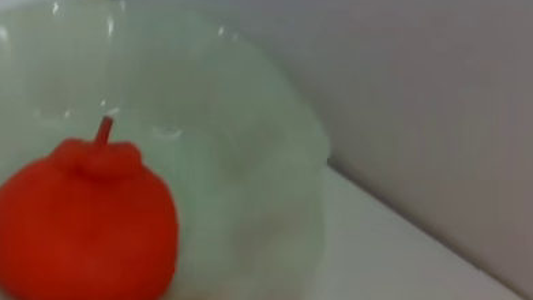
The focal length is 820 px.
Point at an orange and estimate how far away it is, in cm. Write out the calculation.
Location: (82, 233)
Edges: (4, 291), (166, 185)
Apparent size = √((166 − 4)² + (291 − 185)²) = 194 px
True size ≈ 8.3 cm
Distance from the camera = focal length × true size ÷ apparent size = 820 × 8.3 ÷ 194 = 35.1 cm
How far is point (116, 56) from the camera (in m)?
0.459
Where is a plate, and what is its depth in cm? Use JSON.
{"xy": [232, 104], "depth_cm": 44.6}
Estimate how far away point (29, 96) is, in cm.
44.5
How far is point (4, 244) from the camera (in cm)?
34.6
